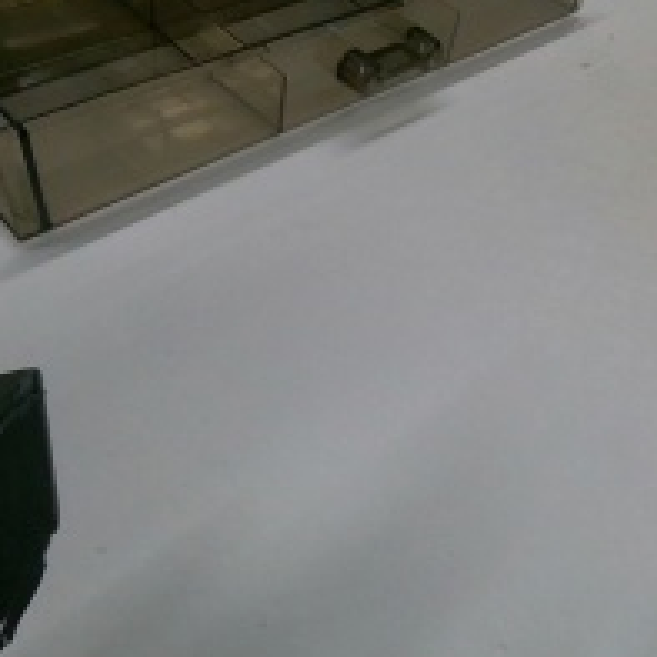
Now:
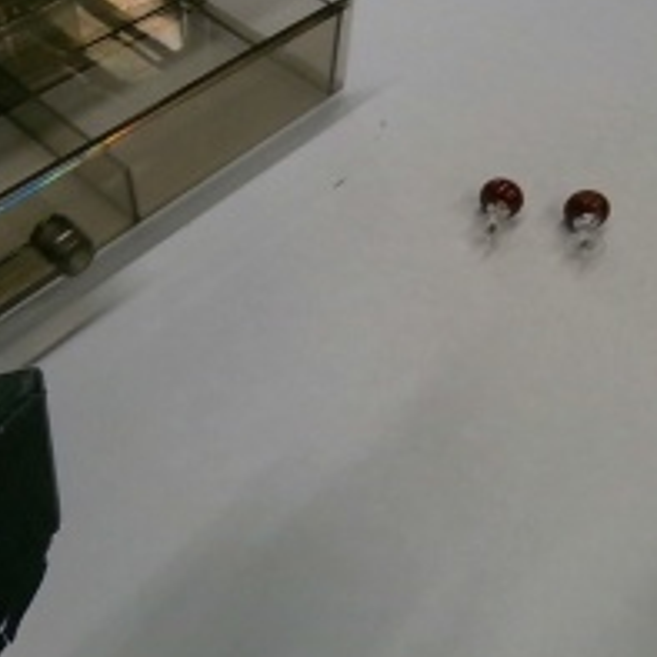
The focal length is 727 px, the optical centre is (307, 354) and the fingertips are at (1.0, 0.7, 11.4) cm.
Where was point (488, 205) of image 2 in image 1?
out of view
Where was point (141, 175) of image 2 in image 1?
[466, 20]
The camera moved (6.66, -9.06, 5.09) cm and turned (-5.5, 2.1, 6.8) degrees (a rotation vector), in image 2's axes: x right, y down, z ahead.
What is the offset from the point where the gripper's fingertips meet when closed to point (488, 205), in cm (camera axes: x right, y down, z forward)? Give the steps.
Same point in image 1: out of view, so can't triangulate
Depth by eye ≈ 18.7 cm
Right of the camera = (x - centre x) × depth / focal length = (488 - 307) × 18.7 / 727 = 4.7 cm
Down from the camera = (y - centre y) × depth / focal length = (205 - 354) × 18.7 / 727 = -3.8 cm
Offset = (right, down, depth) - fingertips = (4.7, -3.8, 18.7) - (1.0, 0.7, 11.4) = (3.7, -4.5, 7.3) cm
Is that point where the fingertips would close? no
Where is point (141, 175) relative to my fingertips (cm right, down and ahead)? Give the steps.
Same point in image 1: (466, 20)
Lens distortion: small
With the camera's turn undone = (466, 20) rotated by (5.5, -2.1, -6.8) degrees = (399, -82)
Parallax in x = 399 - 141 = 258 px
Pixels from centre = 399 - 307 = 92 px
Depth = (focal length × move right - pixels from centre × move ahead) / parallax = (727 × 6.66 - 92 × 5.09) / 258 = (4841.82 - 468.28) / 258 = 4373.54 / 258 = 17.0 cm
Right of the camera = (x - centre x) × depth / focal length = (141 - 307) × 17.0 / 727 = -3.9 cm
Down from the camera = (y - centre y) × depth / focal length = (175 - 354) × 17.0 / 727 = -4.2 cm
Offset = (right, down, depth) - fingertips = (-3.9, -4.2, 17.0) - (1.0, 0.7, 11.4) = (-4.9, -4.9, 5.6) cm
Is that point where the fingertips would close? no
